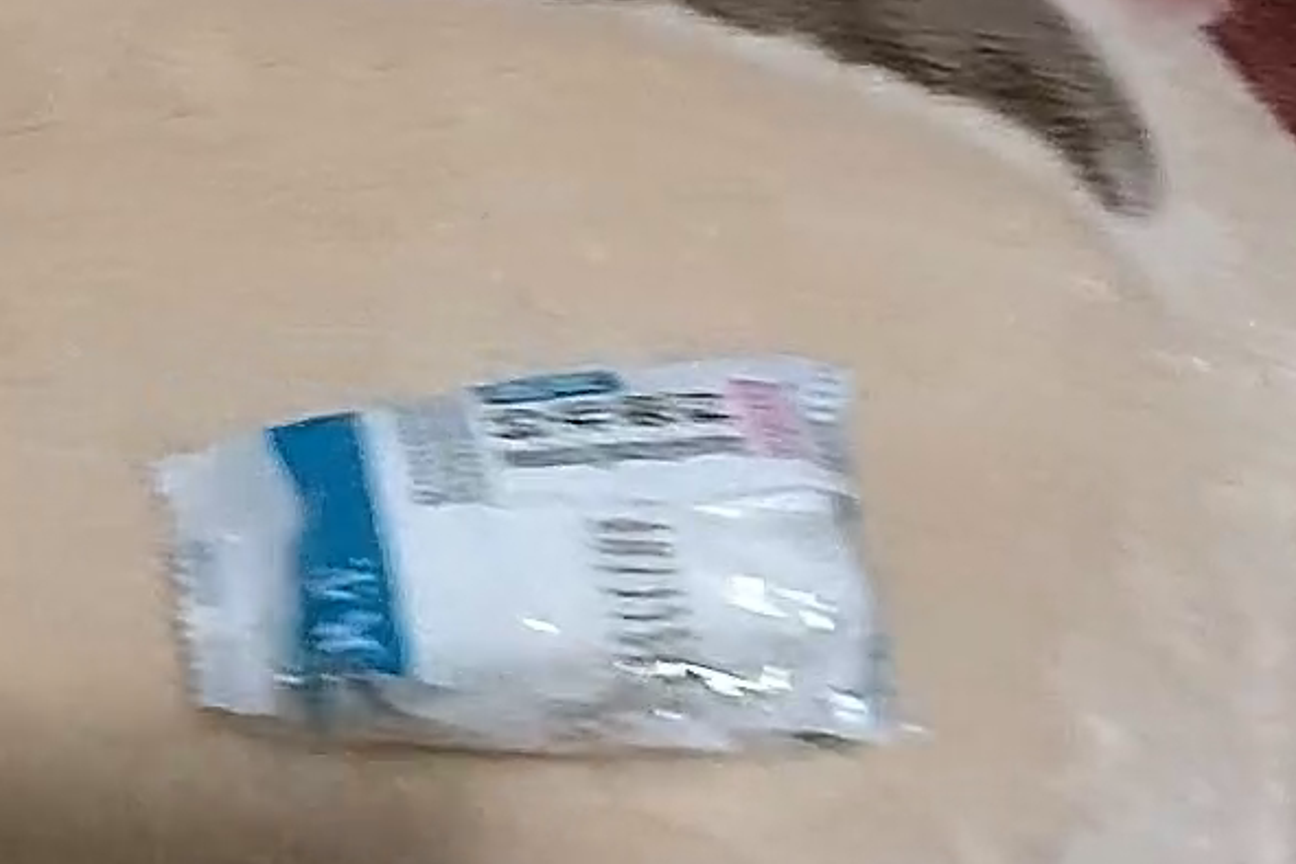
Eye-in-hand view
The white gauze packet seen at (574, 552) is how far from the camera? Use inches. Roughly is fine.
About 7 inches
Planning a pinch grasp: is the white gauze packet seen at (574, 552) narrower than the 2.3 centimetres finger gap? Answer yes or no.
No
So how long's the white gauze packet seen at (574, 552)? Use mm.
About 92 millimetres
